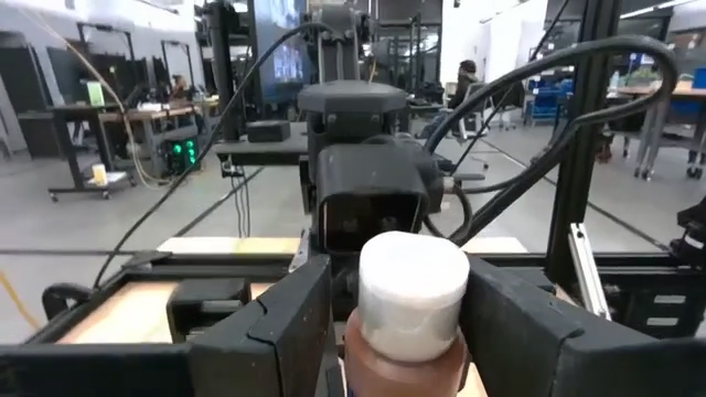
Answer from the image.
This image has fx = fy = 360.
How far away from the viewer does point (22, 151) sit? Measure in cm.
446.5 cm
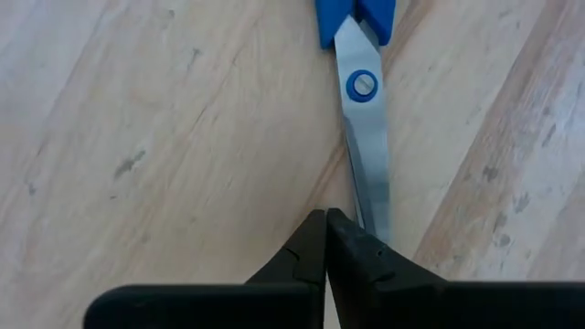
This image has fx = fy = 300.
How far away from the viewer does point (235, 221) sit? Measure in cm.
9.9 cm
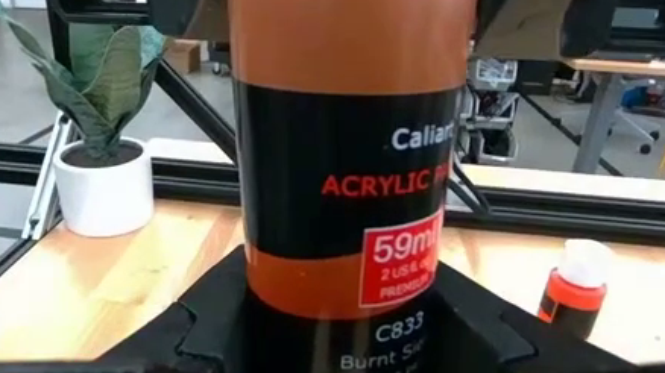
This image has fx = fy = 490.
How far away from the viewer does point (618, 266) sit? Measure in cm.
50.7 cm
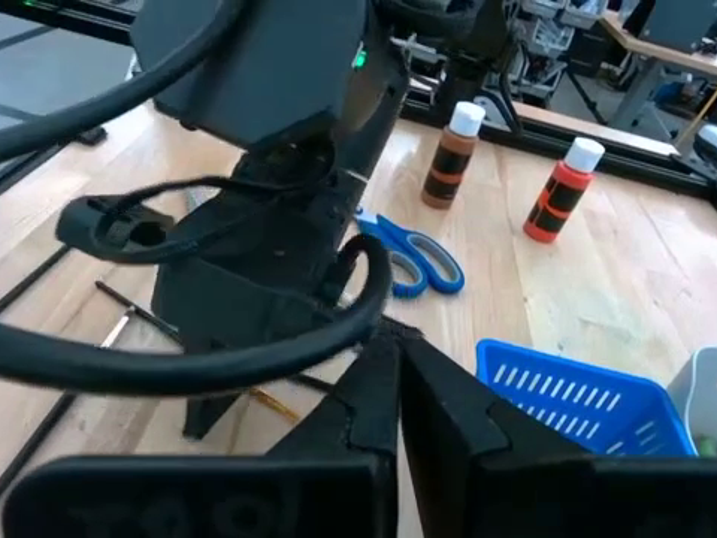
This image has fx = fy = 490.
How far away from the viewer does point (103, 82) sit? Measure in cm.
230.6 cm
